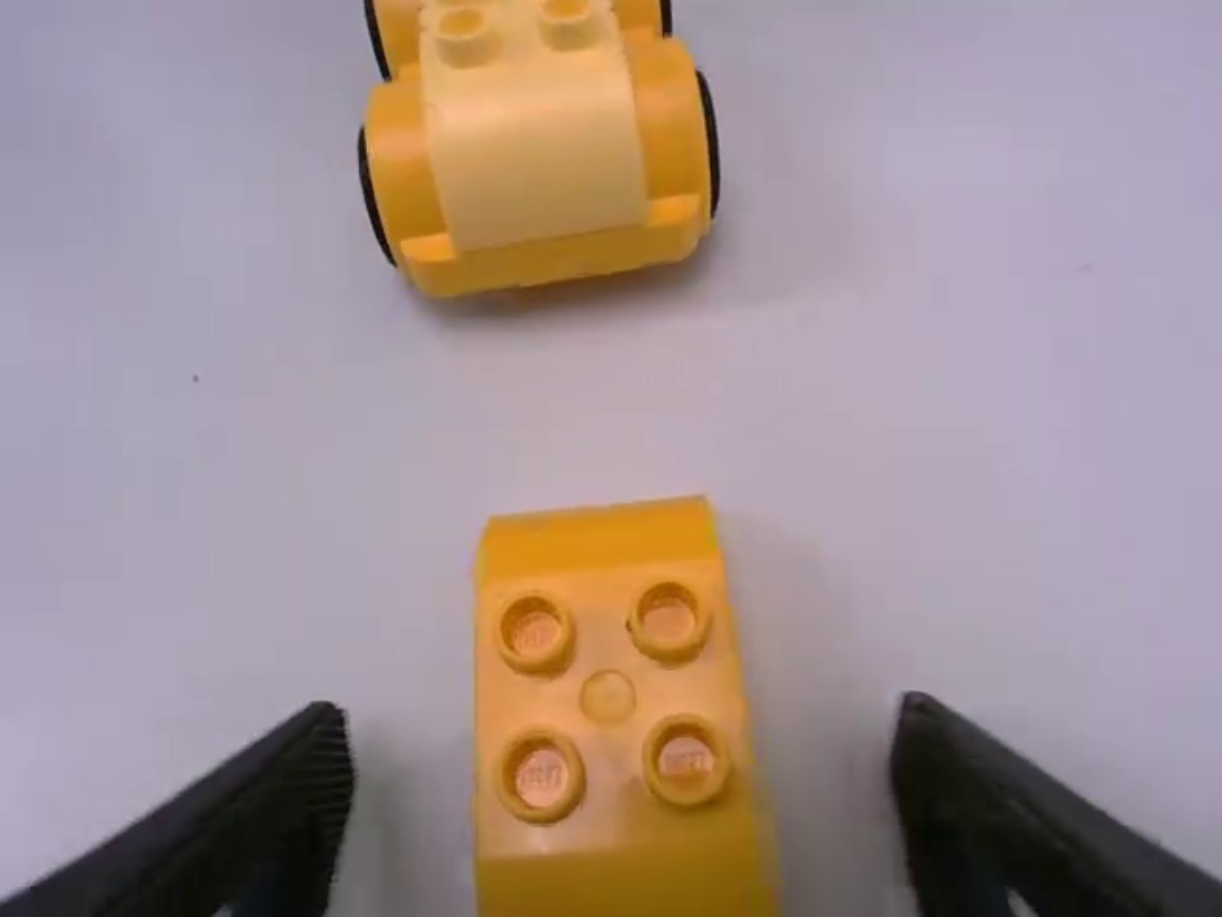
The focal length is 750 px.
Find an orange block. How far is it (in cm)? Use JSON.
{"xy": [608, 698], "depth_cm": 8.7}
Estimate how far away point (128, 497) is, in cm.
13.0
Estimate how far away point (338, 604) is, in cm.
11.8
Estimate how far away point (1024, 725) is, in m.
0.102
